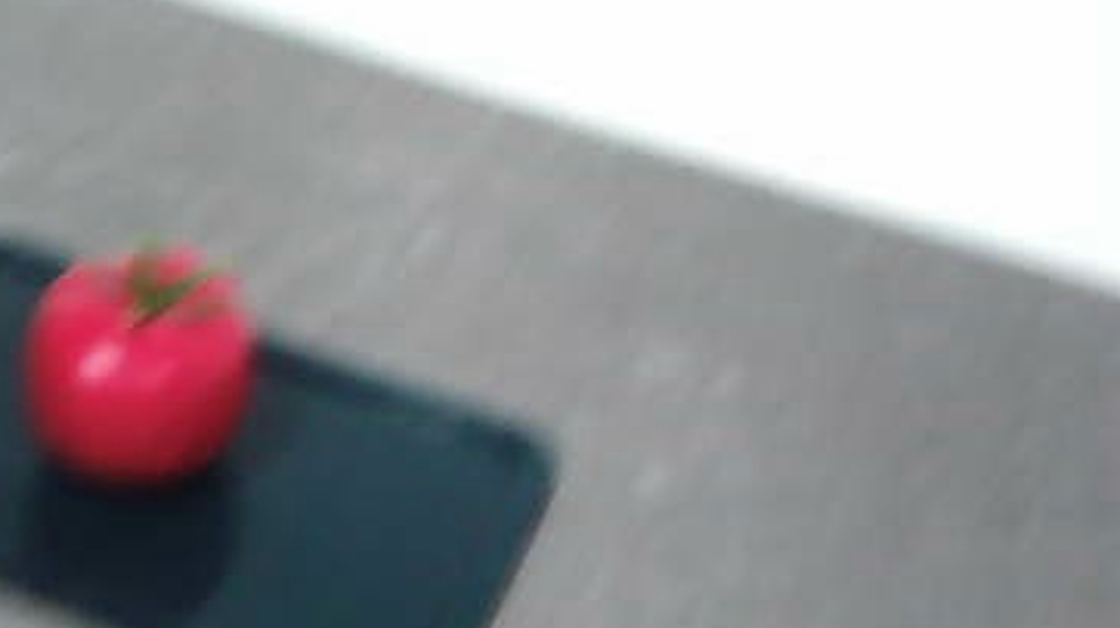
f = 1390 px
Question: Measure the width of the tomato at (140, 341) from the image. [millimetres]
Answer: 75 millimetres

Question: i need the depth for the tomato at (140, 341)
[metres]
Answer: 0.452 metres

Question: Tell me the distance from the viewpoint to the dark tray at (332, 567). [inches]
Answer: 18.7 inches

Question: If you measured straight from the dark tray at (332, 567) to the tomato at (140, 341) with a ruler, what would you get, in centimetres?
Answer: 9.9 centimetres

